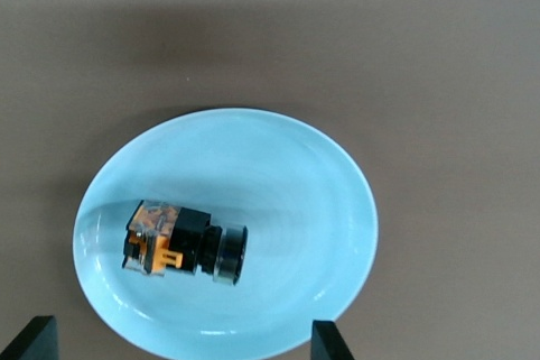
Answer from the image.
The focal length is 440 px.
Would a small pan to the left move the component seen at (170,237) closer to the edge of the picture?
No.
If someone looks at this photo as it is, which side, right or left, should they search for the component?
Left.
